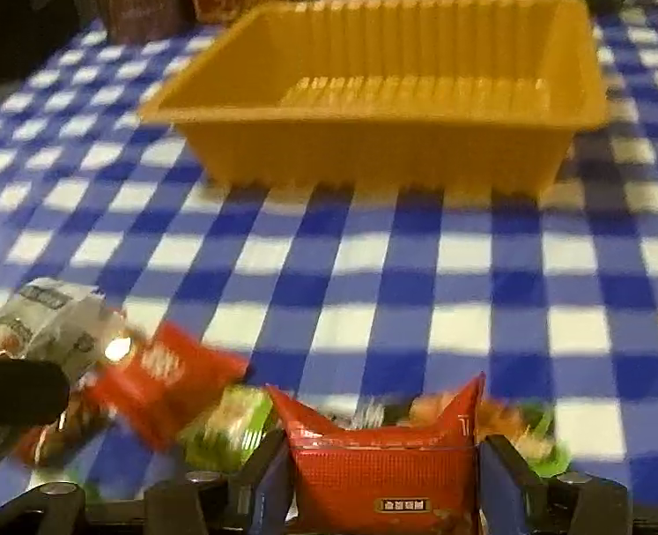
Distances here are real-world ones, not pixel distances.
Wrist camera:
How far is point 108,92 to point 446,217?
Roughly 37.8 cm.
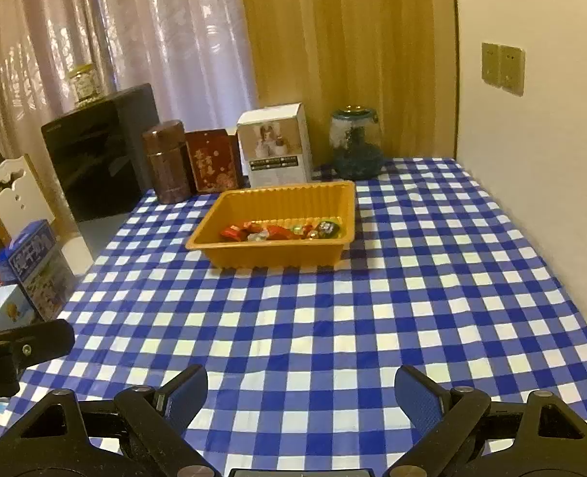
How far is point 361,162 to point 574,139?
Roughly 48.9 cm.
